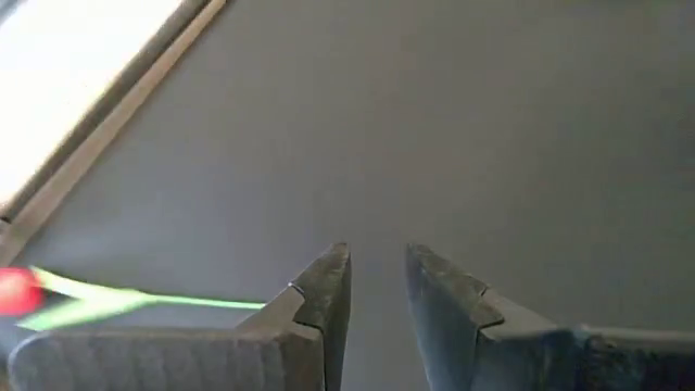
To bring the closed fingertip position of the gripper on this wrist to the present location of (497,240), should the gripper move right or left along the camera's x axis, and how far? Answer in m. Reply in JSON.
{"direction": "right", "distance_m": 0.142}

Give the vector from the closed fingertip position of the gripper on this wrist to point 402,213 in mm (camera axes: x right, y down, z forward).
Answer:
(45, -4, 258)

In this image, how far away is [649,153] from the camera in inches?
14.61

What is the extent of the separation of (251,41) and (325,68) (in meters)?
0.093

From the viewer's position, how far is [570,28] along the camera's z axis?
0.397 m

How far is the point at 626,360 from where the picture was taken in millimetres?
35

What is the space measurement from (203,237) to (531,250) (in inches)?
13.38

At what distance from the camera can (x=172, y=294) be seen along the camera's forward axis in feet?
1.180

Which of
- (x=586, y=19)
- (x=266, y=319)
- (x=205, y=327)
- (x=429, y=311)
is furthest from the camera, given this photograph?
(x=586, y=19)

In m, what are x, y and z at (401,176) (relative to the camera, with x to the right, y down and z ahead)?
(0.055, -0.023, 0.374)

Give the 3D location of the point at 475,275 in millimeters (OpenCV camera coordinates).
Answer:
(127, 78, 355)

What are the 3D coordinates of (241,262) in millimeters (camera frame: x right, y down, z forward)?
(-112, 66, 363)

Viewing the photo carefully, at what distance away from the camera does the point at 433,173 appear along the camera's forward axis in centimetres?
37.4

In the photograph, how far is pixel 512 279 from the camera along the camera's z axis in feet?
1.160

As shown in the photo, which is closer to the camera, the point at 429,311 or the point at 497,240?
the point at 429,311

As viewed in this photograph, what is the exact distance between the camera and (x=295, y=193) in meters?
0.374

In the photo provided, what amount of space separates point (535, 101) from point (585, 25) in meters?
0.113

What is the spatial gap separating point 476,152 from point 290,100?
21.1 cm

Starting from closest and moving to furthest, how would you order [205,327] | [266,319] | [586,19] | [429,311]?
[266,319] < [429,311] < [205,327] < [586,19]

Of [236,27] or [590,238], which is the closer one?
[590,238]

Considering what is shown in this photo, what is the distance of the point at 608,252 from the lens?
355 millimetres

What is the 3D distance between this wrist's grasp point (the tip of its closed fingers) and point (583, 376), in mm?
73

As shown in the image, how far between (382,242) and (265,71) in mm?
233

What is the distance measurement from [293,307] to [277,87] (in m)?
0.367

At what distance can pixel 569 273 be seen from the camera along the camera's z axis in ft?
1.158

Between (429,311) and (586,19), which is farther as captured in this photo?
(586,19)

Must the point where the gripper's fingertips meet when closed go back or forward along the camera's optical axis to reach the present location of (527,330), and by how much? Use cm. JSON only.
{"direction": "back", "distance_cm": 5.1}
